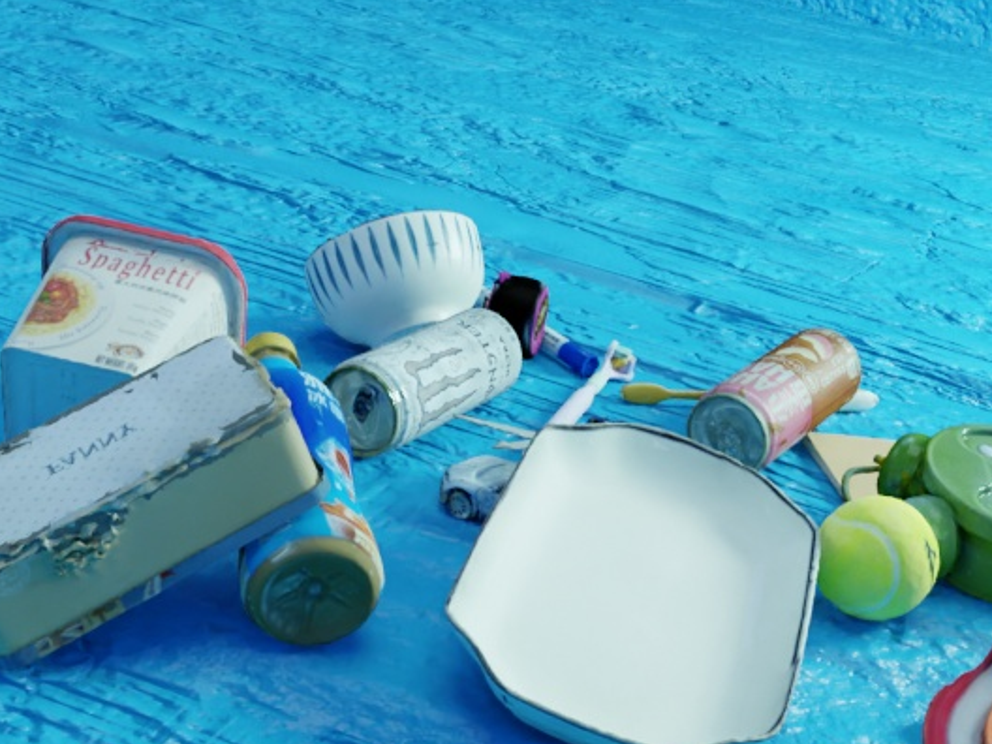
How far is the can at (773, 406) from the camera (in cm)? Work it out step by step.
Edge pixels: (708, 447), (849, 341)
True size across the view ≈ 11.1 cm
Apparent size = √((849 - 708)² + (447 - 341)²) = 176 px
Focal length ≈ 1720 px
Distance from the camera = focal length × true size / apparent size = 1720 × 11.1 / 176 = 108.5 cm
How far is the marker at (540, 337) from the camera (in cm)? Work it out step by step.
Edge pixels: (497, 280), (585, 378)
True size across the view ≈ 9.2 cm
Apparent size = √((585 - 497)² + (378 - 280)²) = 132 px
Distance from the camera = focal length × true size / apparent size = 1720 × 9.2 / 132 = 119.9 cm
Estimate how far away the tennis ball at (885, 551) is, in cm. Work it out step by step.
Edge pixels: (878, 495), (878, 621)
True size across the view ≈ 6.6 cm
Apparent size = 621 - 495 = 126 px
Distance from the camera = focal length × true size / apparent size = 1720 × 6.6 / 126 = 90.1 cm
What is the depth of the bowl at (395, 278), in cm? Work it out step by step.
Edge pixels: (314, 303), (480, 236)
True size across the view ≈ 11.6 cm
Apparent size = √((480 - 314)² + (303 - 236)²) = 179 px
Distance from the camera = focal length × true size / apparent size = 1720 × 11.6 / 179 = 111.5 cm
